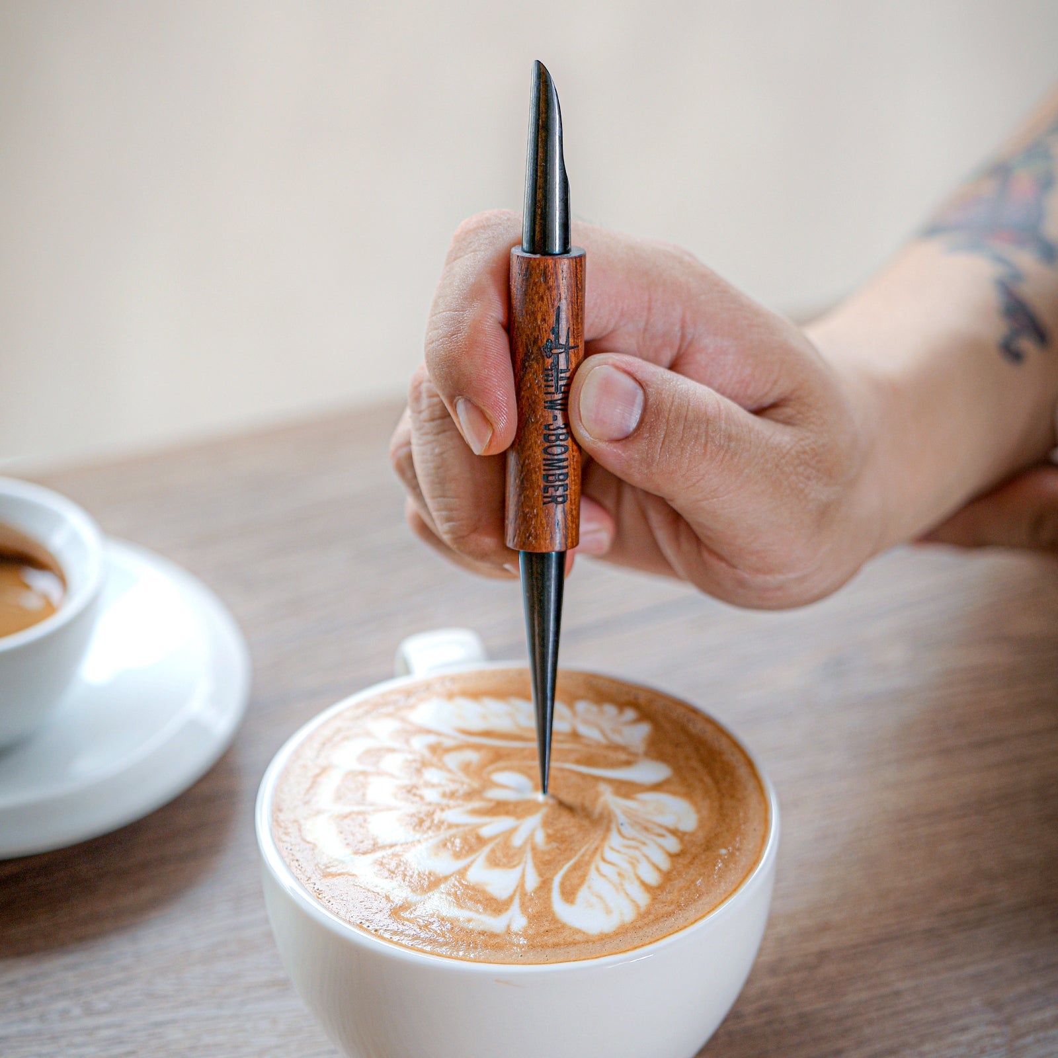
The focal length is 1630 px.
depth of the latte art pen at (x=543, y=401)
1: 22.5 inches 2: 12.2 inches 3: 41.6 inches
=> 2
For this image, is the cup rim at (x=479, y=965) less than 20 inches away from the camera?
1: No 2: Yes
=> 2
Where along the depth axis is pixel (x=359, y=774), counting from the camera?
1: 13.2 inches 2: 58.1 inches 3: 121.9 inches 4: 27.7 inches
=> 1
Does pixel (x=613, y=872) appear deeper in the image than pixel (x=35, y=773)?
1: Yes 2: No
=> 2
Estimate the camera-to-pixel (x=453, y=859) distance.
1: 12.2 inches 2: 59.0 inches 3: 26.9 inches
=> 1
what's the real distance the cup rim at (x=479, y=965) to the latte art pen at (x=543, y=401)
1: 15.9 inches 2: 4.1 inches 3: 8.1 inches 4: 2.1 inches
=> 2
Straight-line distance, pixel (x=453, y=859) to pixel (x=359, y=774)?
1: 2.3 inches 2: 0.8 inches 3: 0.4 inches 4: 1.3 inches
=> 4
